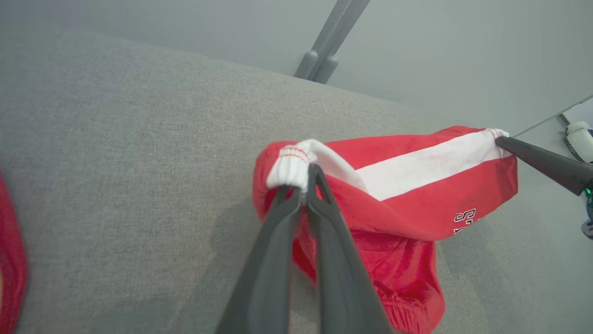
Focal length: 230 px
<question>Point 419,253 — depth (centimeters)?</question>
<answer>Point 419,253 sits about 24.1 cm away.</answer>
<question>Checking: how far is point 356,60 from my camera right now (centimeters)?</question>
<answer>It's 68.4 cm away.</answer>
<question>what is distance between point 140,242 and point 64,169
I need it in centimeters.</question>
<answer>My estimate is 8.0 cm.</answer>
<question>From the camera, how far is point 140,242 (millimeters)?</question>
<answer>That's 158 mm.</answer>
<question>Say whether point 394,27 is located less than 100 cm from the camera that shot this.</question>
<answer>yes</answer>
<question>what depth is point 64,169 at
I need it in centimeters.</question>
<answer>It's about 16.0 cm away.</answer>
